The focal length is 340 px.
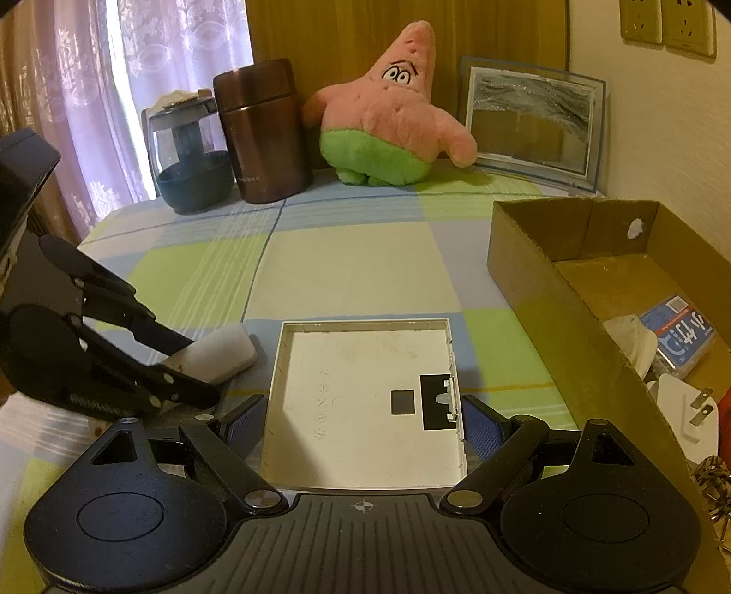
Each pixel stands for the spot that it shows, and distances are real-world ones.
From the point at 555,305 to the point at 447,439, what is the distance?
104mm

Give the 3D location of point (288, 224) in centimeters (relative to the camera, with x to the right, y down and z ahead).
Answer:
(-8.8, -8.3, 38.4)

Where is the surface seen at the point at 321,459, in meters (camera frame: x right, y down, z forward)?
(-0.017, 0.064, 0.126)

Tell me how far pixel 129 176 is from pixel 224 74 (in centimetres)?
128.7

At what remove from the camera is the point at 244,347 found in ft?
0.72

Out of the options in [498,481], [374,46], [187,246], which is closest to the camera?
[498,481]

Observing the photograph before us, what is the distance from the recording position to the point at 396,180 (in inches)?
16.50

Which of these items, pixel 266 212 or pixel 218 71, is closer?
pixel 266 212

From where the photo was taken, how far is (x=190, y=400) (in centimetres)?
18.0

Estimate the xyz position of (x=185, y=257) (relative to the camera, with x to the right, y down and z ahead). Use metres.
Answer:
(-0.205, -0.047, 0.356)

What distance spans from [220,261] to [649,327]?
383 millimetres

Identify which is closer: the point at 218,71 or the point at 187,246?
the point at 187,246

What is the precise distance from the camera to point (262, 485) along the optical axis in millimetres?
59

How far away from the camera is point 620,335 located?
16.4cm

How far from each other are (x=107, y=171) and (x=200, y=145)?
129.6 cm

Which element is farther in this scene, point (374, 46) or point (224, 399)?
point (374, 46)

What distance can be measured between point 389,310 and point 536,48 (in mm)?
501

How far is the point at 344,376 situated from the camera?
0.492ft

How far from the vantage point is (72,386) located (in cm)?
10.2

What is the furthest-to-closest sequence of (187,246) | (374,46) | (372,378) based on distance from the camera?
(374,46) → (187,246) → (372,378)

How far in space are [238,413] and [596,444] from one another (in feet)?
0.36

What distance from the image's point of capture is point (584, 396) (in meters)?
0.15

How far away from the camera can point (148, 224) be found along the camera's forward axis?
17.57 inches
